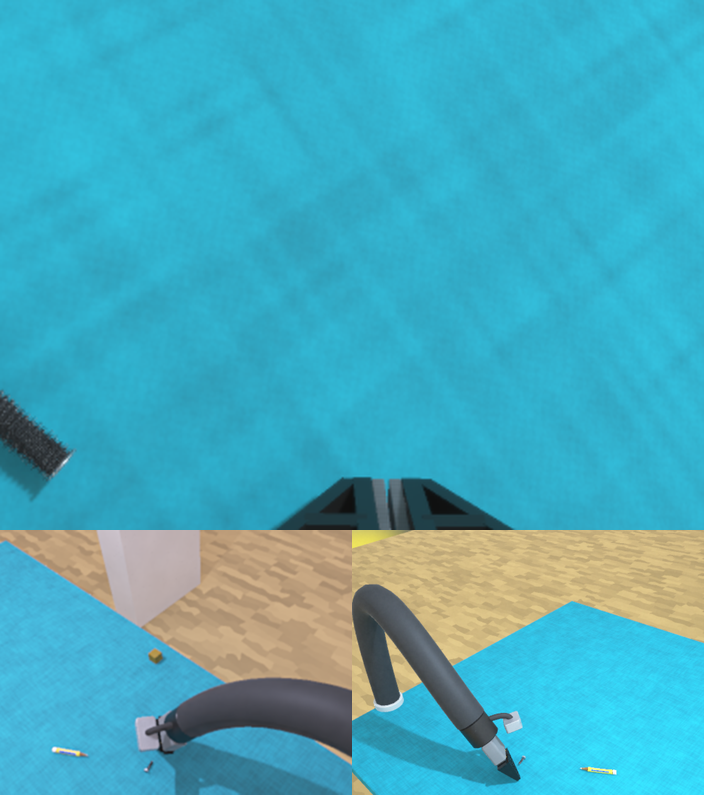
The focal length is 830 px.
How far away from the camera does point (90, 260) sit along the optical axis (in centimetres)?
12.6

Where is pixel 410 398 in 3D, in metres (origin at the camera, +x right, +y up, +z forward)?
(0.010, -0.022, 0.140)

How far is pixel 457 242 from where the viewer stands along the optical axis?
0.150 metres

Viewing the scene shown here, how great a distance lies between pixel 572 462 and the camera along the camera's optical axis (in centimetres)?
14.8

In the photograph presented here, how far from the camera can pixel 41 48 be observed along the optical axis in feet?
0.429

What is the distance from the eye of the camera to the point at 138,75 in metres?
0.135

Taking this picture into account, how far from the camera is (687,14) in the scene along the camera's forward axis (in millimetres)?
183

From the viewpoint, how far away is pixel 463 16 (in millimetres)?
161

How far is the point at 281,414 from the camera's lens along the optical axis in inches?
5.17

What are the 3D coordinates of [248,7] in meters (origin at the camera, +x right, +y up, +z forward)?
(-0.018, 0.045, 0.145)

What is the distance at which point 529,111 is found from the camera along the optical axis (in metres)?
0.162
